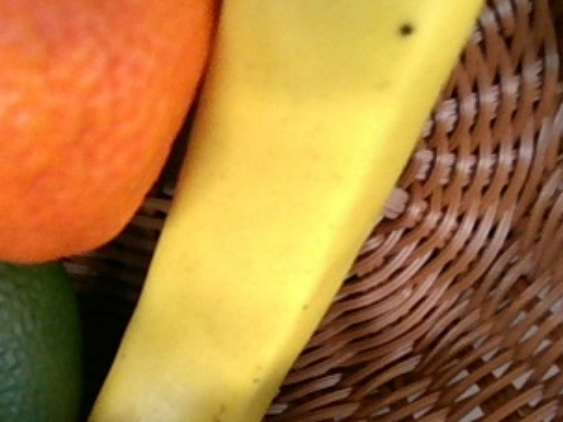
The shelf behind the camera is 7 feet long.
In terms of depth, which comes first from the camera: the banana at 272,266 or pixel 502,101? The banana at 272,266
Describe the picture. A close-up shows a yellow banana beside an orange citrus fruit and a dark green fruit in a brown woven basket.
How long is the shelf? The shelf is 7 feet long.
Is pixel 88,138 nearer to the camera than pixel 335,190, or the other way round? Pixel 88,138
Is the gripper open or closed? The gripper can't be seen in this photo, so I can't tell.
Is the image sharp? No, the image looks somewhat soft and grainy.
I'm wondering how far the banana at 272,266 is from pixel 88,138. 44 mm
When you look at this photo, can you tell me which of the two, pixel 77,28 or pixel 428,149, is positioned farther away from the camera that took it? Pixel 428,149
